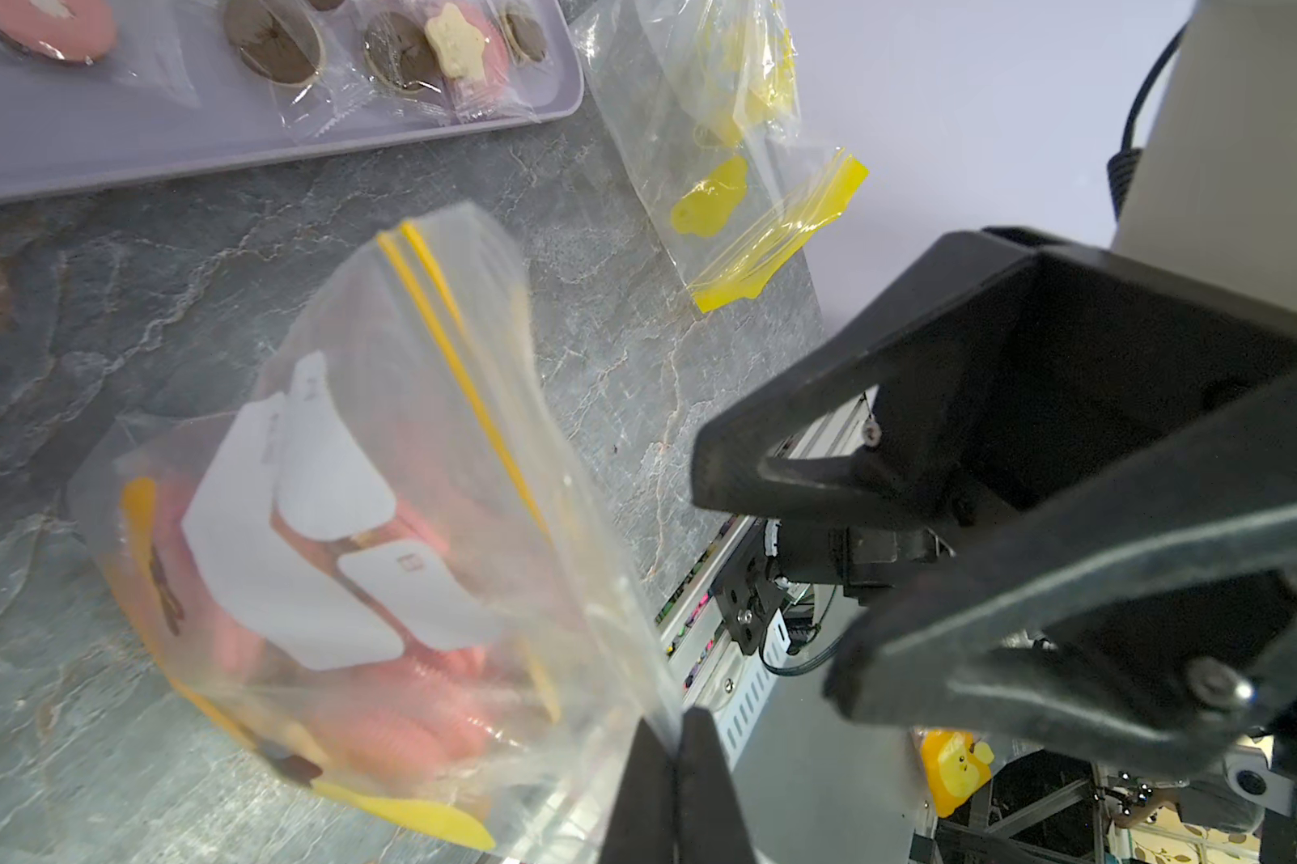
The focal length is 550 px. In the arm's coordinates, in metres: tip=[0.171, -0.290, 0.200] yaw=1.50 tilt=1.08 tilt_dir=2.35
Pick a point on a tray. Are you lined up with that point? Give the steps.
Tray: at (119, 129)
Spot straight below the gripper: (288, 660)
Gap right in the image ≈ -0.077 m
Gap up in the image ≈ 0.164 m
Image right, in the arm's axes = (cos(yaw), sin(yaw)) = (cos(1.50), sin(1.50)) = (0.071, 0.997)
Image up, in the arm's axes = (-sin(yaw), cos(yaw)) = (-0.997, 0.071)
Move = gap right * image right + gap up * image up = -0.077 * (0.071, 0.997) + 0.164 * (-0.997, 0.071) = (-0.169, -0.065) m
Target = tip + move = (0.171, -0.290) + (-0.169, -0.065) = (0.002, -0.355) m
Distance to move = sqrt((-0.169)^2 + (-0.065)^2) = 0.181 m
Lined up (within 0.02 m)? 0.181 >= 0.02, so no
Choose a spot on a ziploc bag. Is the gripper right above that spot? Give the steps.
Ziploc bag: at (680, 38)
Spot straight below the gripper: (288, 660)
Gap right in the image ≈ 0.138 m
Gap up in the image ≈ 0.334 m
Image right, in the arm's axes = (cos(yaw), sin(yaw)) = (cos(1.50), sin(1.50)) = (0.071, 0.997)
Image up, in the arm's axes = (-sin(yaw), cos(yaw)) = (-0.997, 0.071)
Move = gap right * image right + gap up * image up = 0.138 * (0.071, 0.997) + 0.334 * (-0.997, 0.071) = (-0.323, 0.161) m
Target = tip + move = (0.171, -0.290) + (-0.323, 0.161) = (-0.152, -0.129) m
Distance to move = sqrt((-0.323)^2 + 0.161^2) = 0.361 m
Lined up (within 0.02 m)? 0.361 >= 0.02, so no
